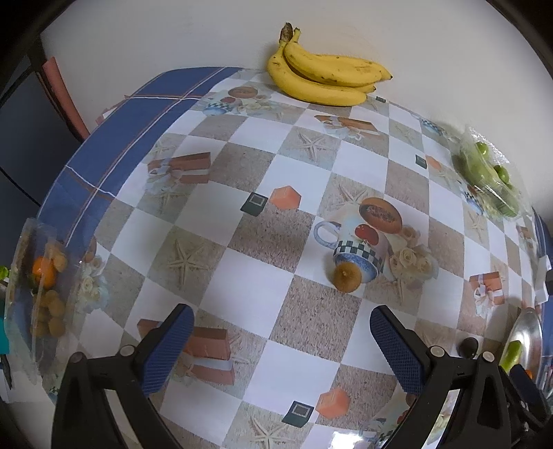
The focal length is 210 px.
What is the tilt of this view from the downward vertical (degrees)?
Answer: 26 deg.
